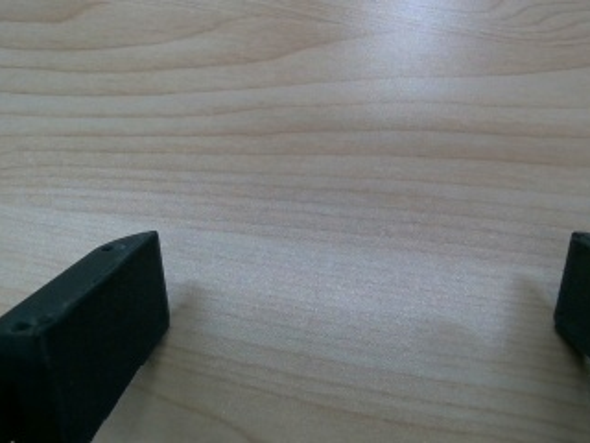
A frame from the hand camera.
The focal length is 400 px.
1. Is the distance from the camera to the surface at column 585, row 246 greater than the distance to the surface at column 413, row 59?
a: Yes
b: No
b: No
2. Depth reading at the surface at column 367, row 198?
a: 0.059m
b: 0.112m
b: 0.112m
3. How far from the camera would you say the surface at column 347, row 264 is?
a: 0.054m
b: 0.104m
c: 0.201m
b: 0.104m
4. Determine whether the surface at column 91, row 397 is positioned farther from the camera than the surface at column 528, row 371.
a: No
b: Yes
a: No
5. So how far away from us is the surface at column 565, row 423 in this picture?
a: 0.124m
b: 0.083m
b: 0.083m
